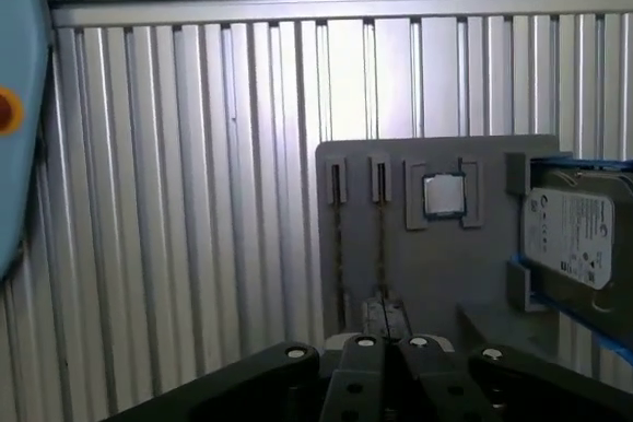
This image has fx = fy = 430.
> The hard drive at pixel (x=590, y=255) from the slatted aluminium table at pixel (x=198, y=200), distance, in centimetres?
Just about 29.8 centimetres.
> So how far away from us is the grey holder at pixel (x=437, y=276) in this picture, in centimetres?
36.9 centimetres from the camera.
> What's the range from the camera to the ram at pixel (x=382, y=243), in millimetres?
About 362 millimetres from the camera.
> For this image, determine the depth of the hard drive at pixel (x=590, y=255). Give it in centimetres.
26.9 centimetres from the camera.
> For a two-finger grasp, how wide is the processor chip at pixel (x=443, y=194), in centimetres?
3.4 centimetres, roughly.
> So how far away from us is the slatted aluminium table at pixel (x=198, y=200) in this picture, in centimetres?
Around 36.6 centimetres.
